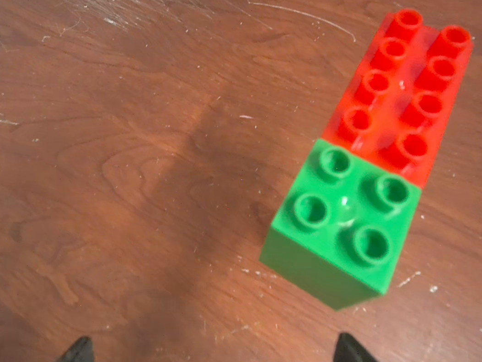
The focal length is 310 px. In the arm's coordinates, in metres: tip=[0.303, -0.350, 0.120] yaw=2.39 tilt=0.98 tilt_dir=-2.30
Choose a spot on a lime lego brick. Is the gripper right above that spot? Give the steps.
Lime lego brick: at (344, 217)
Spot straight below the gripper: (225, 348)
Offset right in the image ≈ 0.034 m
Offset up in the image ≈ 0.026 m
Image right, in the arm's axes = (cos(yaw), sin(yaw)) = (cos(2.39), sin(2.39)) = (-0.731, 0.683)
Image up, in the arm's axes = (-sin(yaw), cos(yaw)) = (-0.683, -0.731)
Move = offset right * image right + offset up * image up = 0.034 * (-0.731, 0.683) + 0.026 * (-0.683, -0.731) = (-0.043, 0.004) m
New position = tip + move = (0.303, -0.350) + (-0.043, 0.004) = (0.260, -0.346) m
Distance to move = sqrt((-0.043)^2 + 0.004^2) = 0.043 m
Lined up (within 0.02 m)? 0.043 >= 0.02, so no
